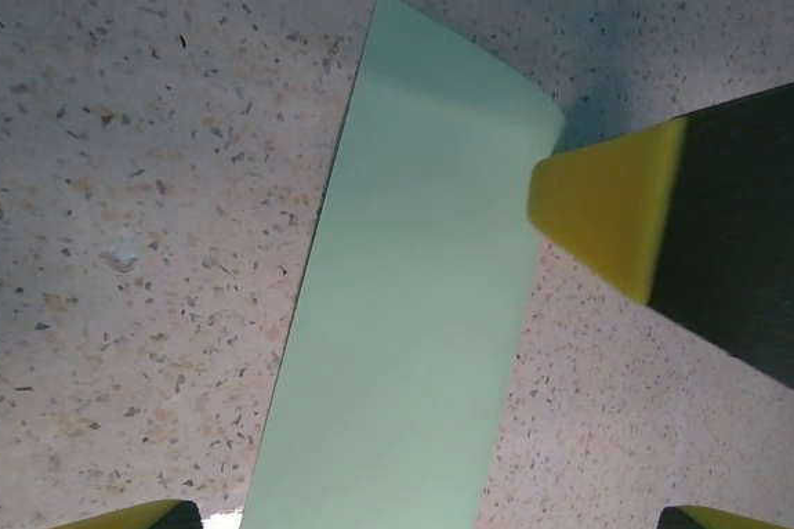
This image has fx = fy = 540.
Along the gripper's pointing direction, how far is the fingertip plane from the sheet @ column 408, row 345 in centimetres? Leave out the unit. 10.2
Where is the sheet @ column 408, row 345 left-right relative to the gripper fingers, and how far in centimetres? left by 0.8
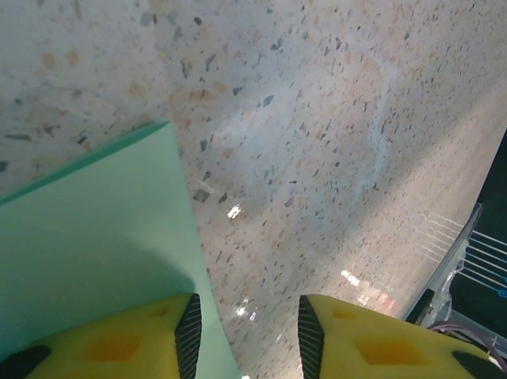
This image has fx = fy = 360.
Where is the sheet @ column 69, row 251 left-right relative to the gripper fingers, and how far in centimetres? left by 3.2
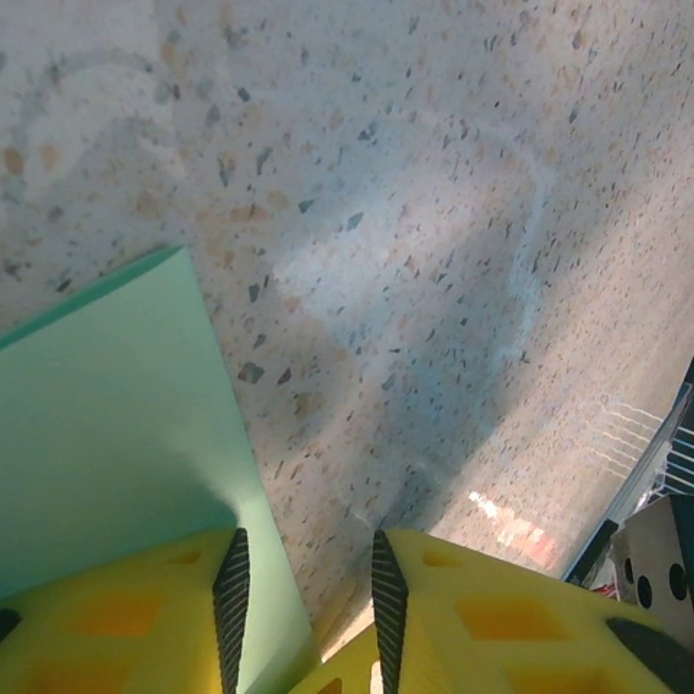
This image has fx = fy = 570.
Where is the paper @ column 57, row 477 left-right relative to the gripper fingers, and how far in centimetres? left by 2.9
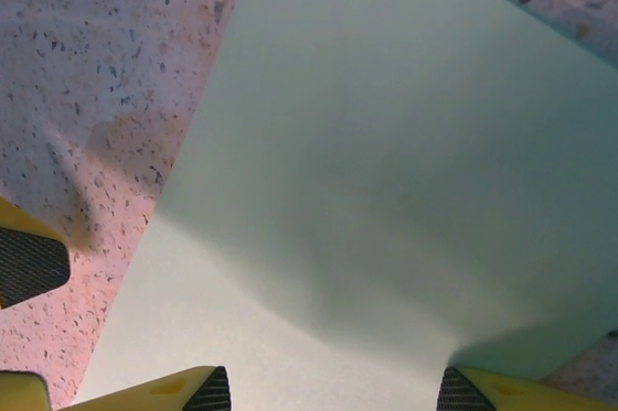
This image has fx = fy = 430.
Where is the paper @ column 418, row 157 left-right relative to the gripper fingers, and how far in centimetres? right by 1.5
